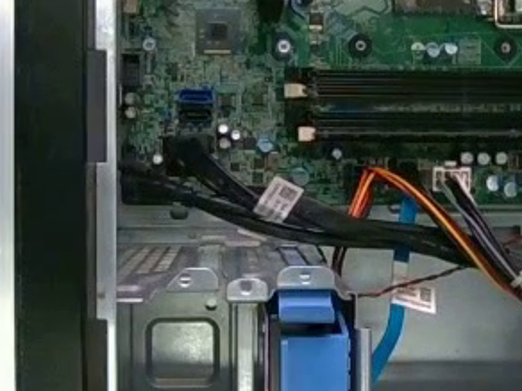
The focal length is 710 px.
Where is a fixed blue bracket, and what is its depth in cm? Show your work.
Position in the image: (315, 331)
Edge pixels: (281, 356), (349, 356)
Apparent span = 349 - 281 = 68 px
Actual span ≈ 2.1 cm
Depth = focal length × actual span / apparent span = 710 × 2.1 / 68 = 21.9 cm
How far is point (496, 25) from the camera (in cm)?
36.1
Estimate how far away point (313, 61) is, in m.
0.356
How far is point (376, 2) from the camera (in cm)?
35.8
